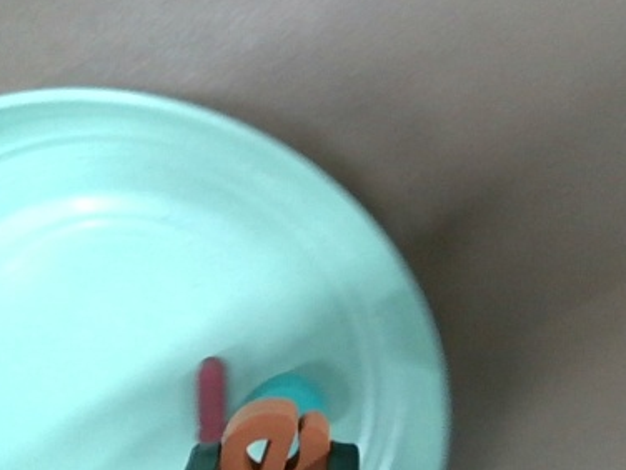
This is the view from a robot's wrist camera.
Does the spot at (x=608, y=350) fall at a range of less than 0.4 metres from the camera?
Yep
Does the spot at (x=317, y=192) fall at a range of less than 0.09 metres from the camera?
Nope
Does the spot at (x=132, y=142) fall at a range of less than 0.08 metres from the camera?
Nope
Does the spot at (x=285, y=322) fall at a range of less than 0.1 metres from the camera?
Nope
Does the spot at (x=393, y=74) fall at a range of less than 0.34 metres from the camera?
Yep
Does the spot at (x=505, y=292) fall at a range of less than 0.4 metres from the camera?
Yep
